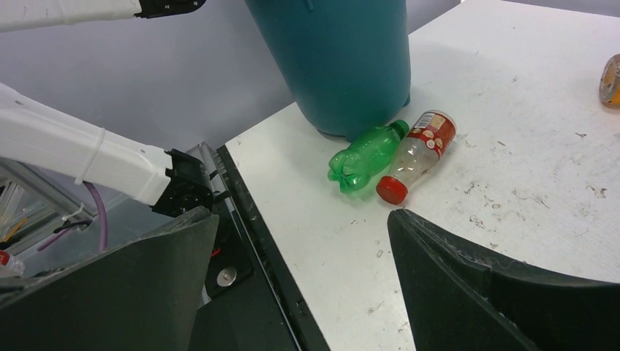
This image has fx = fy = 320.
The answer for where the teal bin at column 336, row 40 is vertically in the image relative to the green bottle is up.
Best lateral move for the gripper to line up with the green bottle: right.
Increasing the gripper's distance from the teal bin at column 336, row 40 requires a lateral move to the left.
